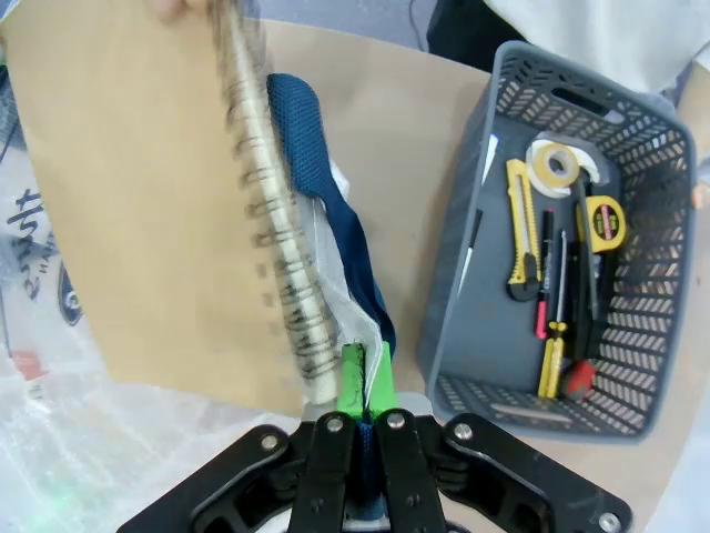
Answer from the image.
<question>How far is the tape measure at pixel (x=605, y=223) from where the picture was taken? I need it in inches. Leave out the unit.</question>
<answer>15.2</answer>
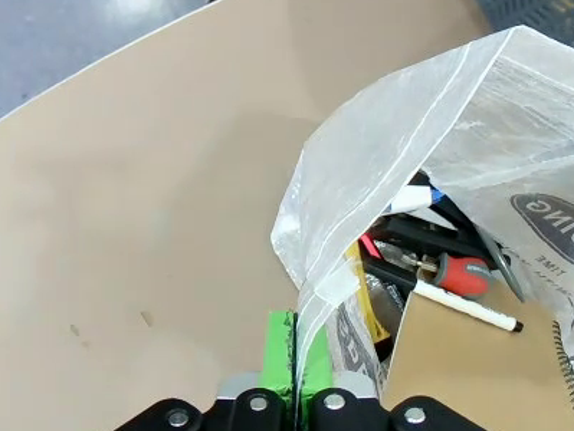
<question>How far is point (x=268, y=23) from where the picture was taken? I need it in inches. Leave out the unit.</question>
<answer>15.6</answer>
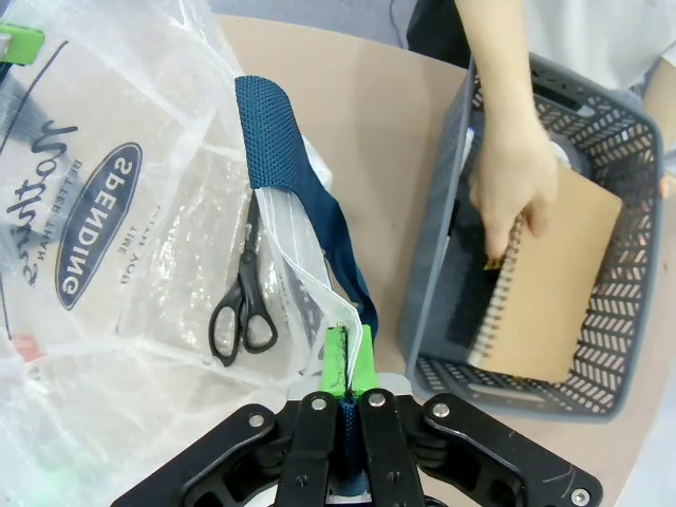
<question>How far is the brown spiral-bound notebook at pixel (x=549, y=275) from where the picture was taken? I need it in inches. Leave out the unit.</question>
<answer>14.1</answer>
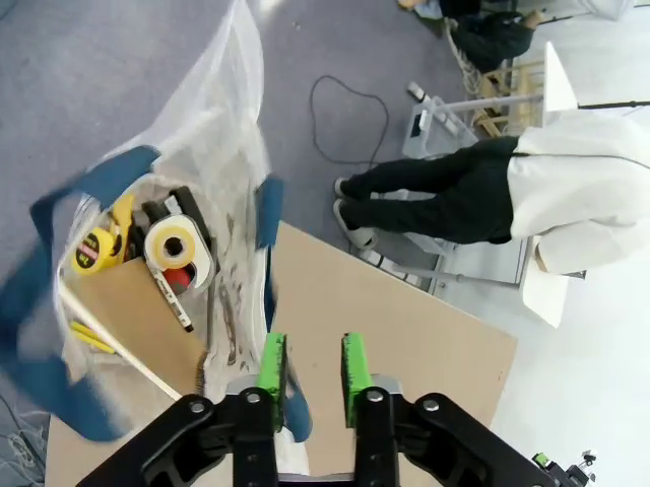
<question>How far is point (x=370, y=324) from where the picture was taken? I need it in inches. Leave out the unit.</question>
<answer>25.5</answer>
